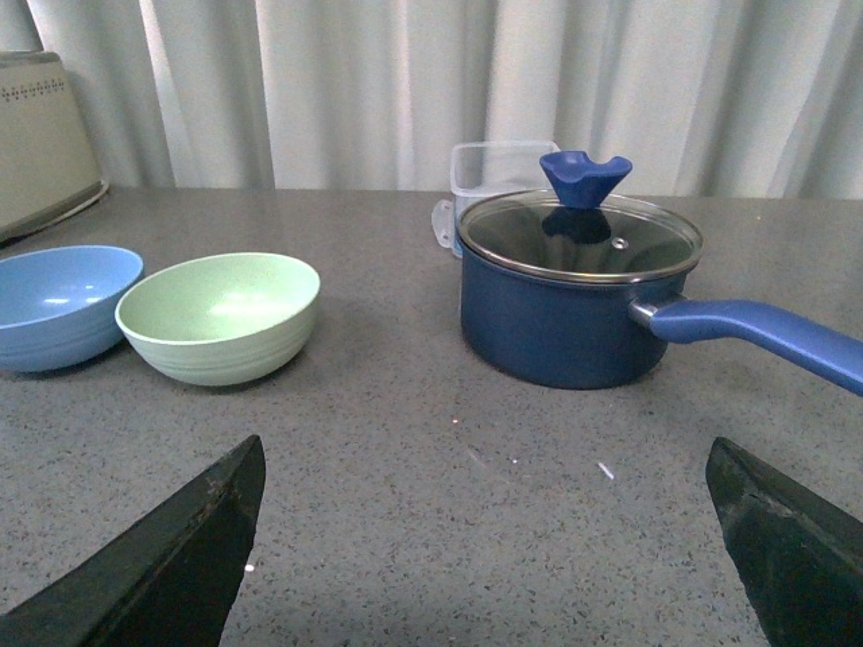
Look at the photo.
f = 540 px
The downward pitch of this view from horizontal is 30°.
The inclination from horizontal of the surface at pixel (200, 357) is 78°.
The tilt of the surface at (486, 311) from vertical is 3°.
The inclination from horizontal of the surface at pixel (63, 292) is 53°.
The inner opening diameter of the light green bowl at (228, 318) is 126 mm.
